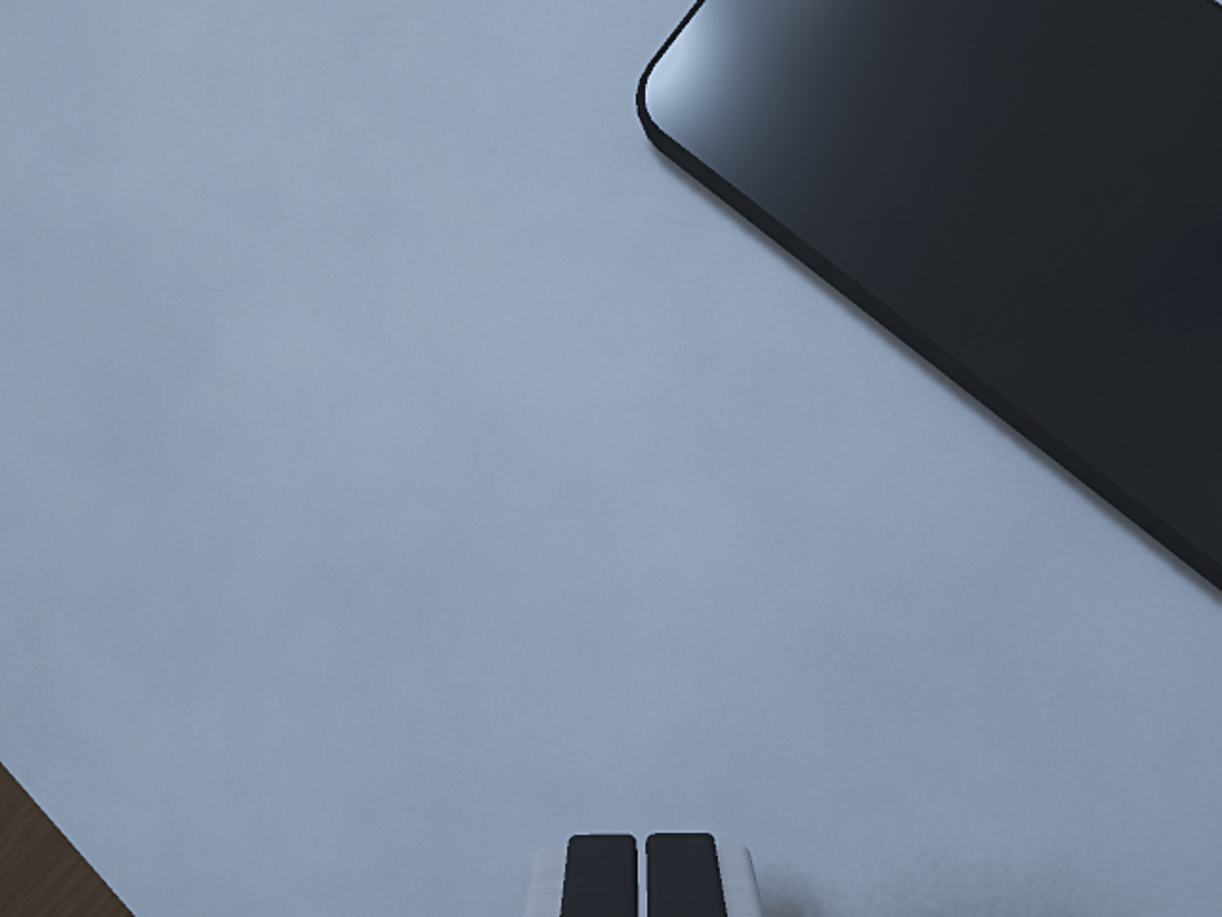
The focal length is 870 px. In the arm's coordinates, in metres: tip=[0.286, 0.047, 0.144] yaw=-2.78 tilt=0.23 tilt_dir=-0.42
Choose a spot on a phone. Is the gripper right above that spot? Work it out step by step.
Phone: at (995, 207)
Where the gripper would land: (687, 747)
Offset right in the image ≈ 0.056 m
Offset up in the image ≈ 0.098 m
Image right, in the arm's axes = (cos(yaw), sin(yaw)) = (cos(-2.78), sin(-2.78)) = (-0.935, -0.354)
Image up, in the arm's axes = (-sin(yaw), cos(yaw)) = (0.354, -0.935)
Move = offset right × image right + offset up × image up = 0.056 × (-0.935, -0.354) + 0.098 × (0.354, -0.935) = (-0.018, -0.111) m
Target = tip + move = (0.286, 0.047) + (-0.018, -0.111) = (0.268, -0.064) m
Distance to move = √((-0.018)² + (-0.111)²) = 0.112 m
Lined up (within 0.02 m)? 0.112 ≥ 0.02, so no
